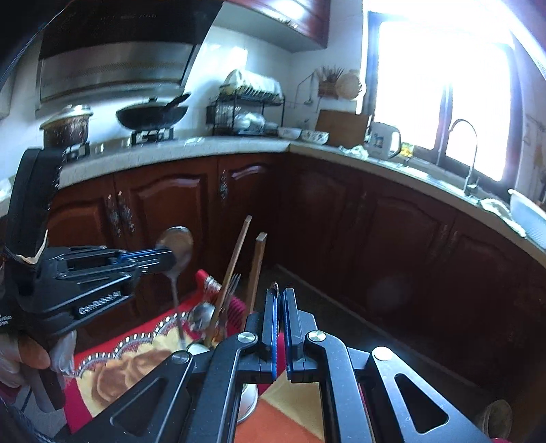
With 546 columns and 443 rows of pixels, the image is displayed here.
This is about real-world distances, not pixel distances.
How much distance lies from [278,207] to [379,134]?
723 mm

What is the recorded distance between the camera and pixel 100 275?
0.352ft

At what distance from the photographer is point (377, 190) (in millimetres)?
745

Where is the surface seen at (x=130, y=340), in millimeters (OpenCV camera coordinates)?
(-287, 196, 314)

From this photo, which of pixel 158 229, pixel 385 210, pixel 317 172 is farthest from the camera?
pixel 317 172

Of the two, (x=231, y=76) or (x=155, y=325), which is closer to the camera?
(x=155, y=325)

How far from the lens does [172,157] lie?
589 mm

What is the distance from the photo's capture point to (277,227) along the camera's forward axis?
121.8 cm

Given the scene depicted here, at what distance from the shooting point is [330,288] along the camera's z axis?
1.079m

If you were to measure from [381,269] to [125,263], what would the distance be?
2.999ft

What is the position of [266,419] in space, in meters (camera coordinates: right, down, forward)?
(-0.013, 0.268, 0.233)

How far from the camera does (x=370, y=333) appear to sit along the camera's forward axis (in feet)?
3.068

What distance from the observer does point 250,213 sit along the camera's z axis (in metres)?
1.008

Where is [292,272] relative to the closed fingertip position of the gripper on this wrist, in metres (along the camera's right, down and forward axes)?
(0.106, 0.142, 1.117)

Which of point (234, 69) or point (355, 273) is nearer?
point (355, 273)

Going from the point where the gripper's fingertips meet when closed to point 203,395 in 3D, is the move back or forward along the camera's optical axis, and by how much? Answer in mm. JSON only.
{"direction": "back", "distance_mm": 84}

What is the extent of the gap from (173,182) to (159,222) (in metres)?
0.151

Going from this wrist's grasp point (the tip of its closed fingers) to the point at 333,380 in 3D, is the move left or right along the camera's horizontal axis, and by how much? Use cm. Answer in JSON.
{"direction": "right", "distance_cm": 1.7}

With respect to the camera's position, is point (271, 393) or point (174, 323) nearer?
point (271, 393)

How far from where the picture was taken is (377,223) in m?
0.791

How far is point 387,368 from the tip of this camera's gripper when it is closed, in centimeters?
8.4

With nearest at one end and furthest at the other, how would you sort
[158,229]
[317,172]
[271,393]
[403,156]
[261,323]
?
[261,323] → [271,393] → [158,229] → [317,172] → [403,156]

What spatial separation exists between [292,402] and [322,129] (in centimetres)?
153.5

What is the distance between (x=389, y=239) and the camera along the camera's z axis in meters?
0.770

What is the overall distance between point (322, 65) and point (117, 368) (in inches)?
73.92

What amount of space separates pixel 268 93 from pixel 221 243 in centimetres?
99.2

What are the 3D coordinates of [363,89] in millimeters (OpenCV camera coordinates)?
(588, -1019, 1034)
